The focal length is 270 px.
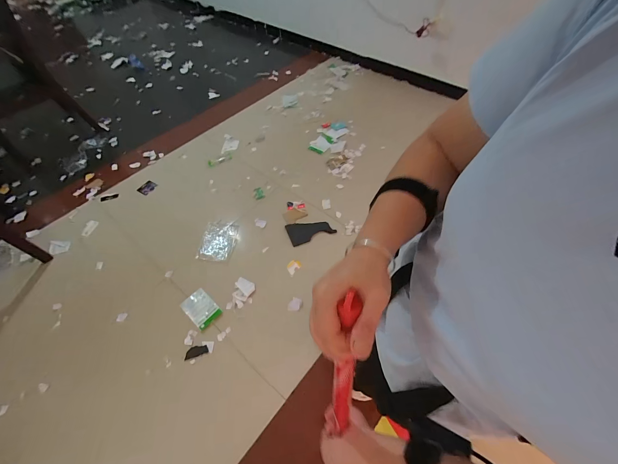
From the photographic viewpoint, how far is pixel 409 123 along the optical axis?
5.829 ft

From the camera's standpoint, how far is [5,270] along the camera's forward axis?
1287mm

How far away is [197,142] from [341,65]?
1286 millimetres

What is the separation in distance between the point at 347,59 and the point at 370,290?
2.375 metres

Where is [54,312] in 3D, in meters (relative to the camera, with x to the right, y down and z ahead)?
(-1.121, 0.355, 1.178)

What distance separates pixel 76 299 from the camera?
1.227 metres

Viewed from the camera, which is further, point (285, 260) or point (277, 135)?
point (277, 135)

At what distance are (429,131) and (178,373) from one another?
1.190 metres

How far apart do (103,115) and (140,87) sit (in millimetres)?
437

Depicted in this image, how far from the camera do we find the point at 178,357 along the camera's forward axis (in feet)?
3.535

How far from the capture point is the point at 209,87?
2.214 m

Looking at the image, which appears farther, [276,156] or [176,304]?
[276,156]

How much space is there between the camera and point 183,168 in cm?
166.6

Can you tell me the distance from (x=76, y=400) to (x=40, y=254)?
0.737 m

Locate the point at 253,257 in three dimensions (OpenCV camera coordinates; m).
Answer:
(-0.276, 0.128, 1.328)

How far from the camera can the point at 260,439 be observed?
927 millimetres

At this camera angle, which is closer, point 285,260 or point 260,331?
point 260,331

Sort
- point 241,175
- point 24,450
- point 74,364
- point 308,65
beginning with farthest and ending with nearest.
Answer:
point 308,65 → point 241,175 → point 74,364 → point 24,450

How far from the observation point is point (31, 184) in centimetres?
163.0

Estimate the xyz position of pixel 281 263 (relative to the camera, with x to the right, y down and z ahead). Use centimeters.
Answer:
(-13.5, 15.3, 130.7)

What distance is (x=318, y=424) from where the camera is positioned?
951 millimetres

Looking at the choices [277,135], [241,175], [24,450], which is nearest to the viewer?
[24,450]

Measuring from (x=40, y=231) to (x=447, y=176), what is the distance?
1904 millimetres
